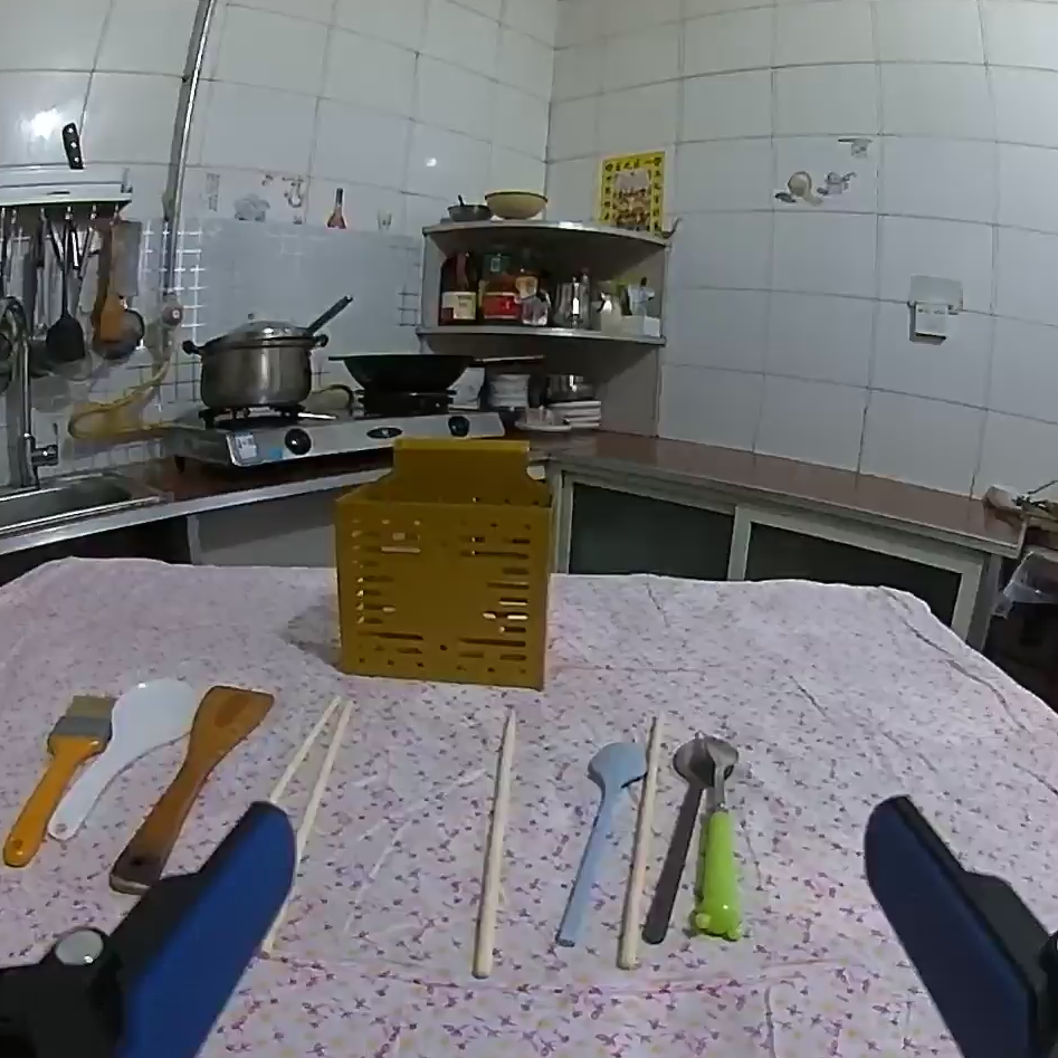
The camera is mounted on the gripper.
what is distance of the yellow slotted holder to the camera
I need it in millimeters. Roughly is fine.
465 millimeters
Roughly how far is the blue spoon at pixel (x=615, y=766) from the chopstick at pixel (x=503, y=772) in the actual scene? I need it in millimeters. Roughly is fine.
65 millimeters
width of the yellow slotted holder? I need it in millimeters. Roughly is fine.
152 millimeters
